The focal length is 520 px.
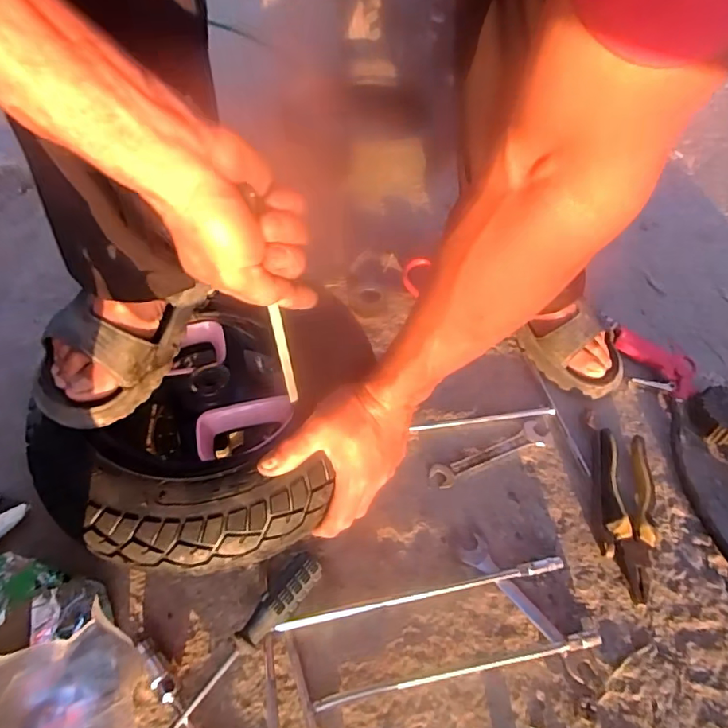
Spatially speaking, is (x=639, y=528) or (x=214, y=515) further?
(x=639, y=528)

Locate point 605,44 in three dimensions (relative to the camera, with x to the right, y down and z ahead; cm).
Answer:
(9.1, -12.0, 19.4)

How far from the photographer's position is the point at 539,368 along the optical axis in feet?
2.22

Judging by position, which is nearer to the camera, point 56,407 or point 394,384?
point 394,384

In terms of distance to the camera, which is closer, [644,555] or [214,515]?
[214,515]

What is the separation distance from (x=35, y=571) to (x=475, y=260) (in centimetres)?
47.4

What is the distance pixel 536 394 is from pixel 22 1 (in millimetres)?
600

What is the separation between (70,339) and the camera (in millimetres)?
500

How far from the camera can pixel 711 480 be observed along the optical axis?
1.984 ft

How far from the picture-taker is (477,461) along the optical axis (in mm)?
589

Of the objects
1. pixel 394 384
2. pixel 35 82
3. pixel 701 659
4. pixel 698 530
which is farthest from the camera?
pixel 698 530

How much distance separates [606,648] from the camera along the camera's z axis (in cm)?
47.8

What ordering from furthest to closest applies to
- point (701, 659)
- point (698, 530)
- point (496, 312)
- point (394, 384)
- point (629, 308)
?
point (629, 308) → point (698, 530) → point (701, 659) → point (394, 384) → point (496, 312)

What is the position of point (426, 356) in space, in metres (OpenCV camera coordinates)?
(0.047, -0.006, 0.391)

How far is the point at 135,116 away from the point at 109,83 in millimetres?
18

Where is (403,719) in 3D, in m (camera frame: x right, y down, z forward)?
(0.034, 0.298, 0.435)

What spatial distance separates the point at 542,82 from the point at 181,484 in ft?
1.28

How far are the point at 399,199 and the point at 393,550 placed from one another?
2.200ft

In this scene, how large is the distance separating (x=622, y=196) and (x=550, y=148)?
0.139 ft

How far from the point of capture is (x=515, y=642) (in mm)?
479

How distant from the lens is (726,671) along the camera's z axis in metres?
0.47

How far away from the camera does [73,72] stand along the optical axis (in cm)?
25.8

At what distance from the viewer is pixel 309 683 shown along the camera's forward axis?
44.5 centimetres
